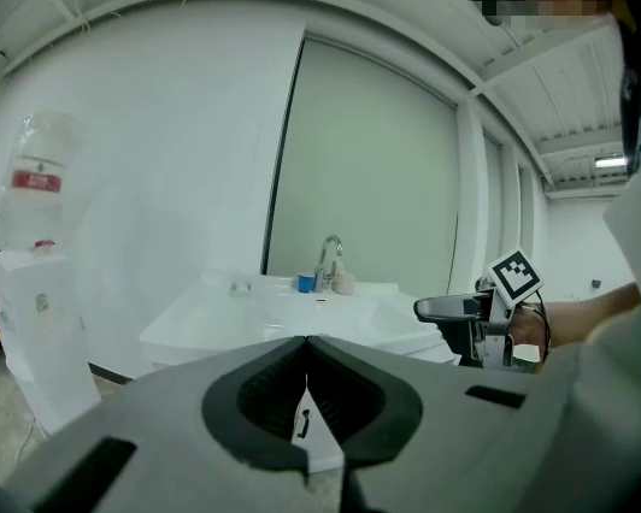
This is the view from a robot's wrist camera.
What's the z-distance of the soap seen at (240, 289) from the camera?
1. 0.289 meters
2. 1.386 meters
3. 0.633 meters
3.
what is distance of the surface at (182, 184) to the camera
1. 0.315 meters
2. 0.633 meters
2.
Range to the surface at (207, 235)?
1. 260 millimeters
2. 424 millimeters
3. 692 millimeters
3.
